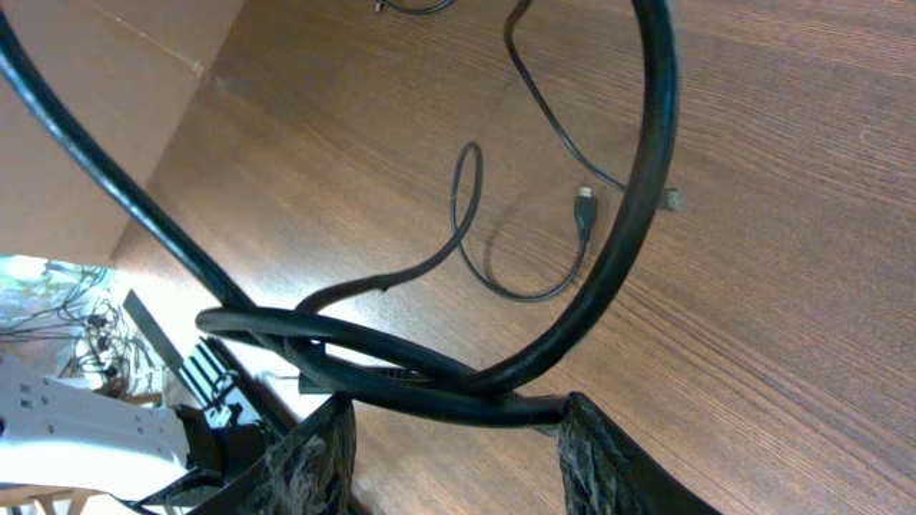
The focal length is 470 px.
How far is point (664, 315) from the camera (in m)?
0.399
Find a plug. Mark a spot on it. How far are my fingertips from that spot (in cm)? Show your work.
Where the fingertips would meet: pixel (453, 426), depth ≈ 9.5 cm
Plug: pixel (587, 202), depth ≈ 45.0 cm
Forward = object depth − fingertip depth = 45.0 − 9.5 = 35.5 cm
Right of the fingertips ≈ 12.9 cm
Down from the fingertips ≈ -8.6 cm
Total distance = √(forward² + right² + down²) = √(35.5² + 12.9² + (-8.6)²) = 38.7 cm
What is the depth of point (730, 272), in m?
0.383
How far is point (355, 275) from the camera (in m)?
0.571
